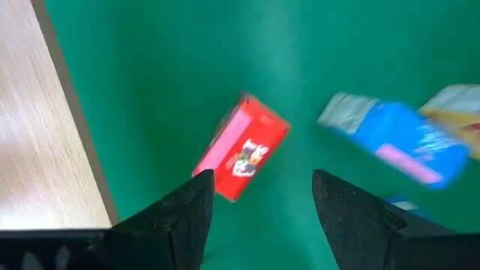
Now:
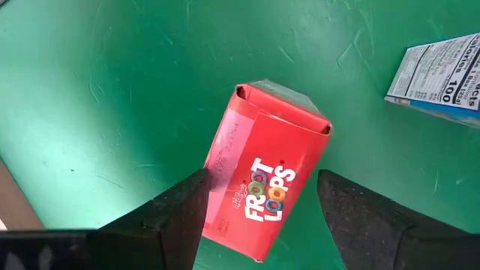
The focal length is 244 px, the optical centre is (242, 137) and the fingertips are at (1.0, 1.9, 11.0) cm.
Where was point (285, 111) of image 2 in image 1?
[269, 115]
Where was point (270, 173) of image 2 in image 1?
[254, 149]
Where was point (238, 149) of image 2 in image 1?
[237, 133]
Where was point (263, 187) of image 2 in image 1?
[248, 156]
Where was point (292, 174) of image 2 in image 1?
[266, 150]
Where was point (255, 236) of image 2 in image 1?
[235, 185]
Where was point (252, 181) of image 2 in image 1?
[242, 152]
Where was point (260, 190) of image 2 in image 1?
[246, 157]
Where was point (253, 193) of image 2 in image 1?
[241, 159]
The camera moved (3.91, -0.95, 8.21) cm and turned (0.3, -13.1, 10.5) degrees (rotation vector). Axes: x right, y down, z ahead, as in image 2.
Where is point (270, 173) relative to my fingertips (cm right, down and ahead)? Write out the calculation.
In image 1: (254, 149)
Lens distortion: small
Without the rotation = (254, 149) rotated by (-0.3, 13.1, -10.5) degrees = (313, 143)
Parallax in x = 313 − 270 = 43 px
Pixels from centre = 313 − 242 = 71 px
Depth = (focal length × move right − pixels from centre × move ahead) ÷ parallax = (244 × 3.91 − 71 × 8.21) ÷ 43 = (954.04 − 582.91) ÷ 43 = 371.13 ÷ 43 = 8.6 cm
Right of the camera = (x − centre x) × depth ÷ focal length = (270 − 242) × 8.6 ÷ 244 = 1.0 cm
Down from the camera = (y − centre y) × depth ÷ focal length = (173 − 137) × 8.6 ÷ 244 = 1.3 cm
From the fingertips = (right, down, depth) − fingertips = (1.0, 1.3, 8.6) − (1.0, 1.9, 11.0) = (0.0, -0.6, -2.4) cm
Between the fingers? maybe
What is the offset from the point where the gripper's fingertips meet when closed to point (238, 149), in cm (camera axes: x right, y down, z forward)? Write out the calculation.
In image 1: (237, 133)
Lens distortion: small
Without the rotation = (237, 133) rotated by (-0.3, 13.1, -10.5) degrees = (293, 130)
Parallax in x = 293 − 238 = 55 px
Pixels from centre = 293 − 242 = 51 px
Depth = (focal length × move right − pixels from centre × move ahead) ÷ parallax = (244 × 3.91 − 51 × 8.21) ÷ 55 = (954.04 − 418.71) ÷ 55 = 535.33 ÷ 55 = 9.7 cm
Right of the camera = (x − centre x) × depth ÷ focal length = (238 − 242) × 9.7 ÷ 244 = -0.2 cm
Down from the camera = (y − centre y) × depth ÷ focal length = (149 − 137) × 9.7 ÷ 244 = 0.5 cm
From the fingertips = (right, down, depth) − fingertips = (-0.2, 0.5, 9.7) − (1.0, 1.9, 11.0) = (-1.2, -1.4, -1.3) cm
Between the fingers? maybe
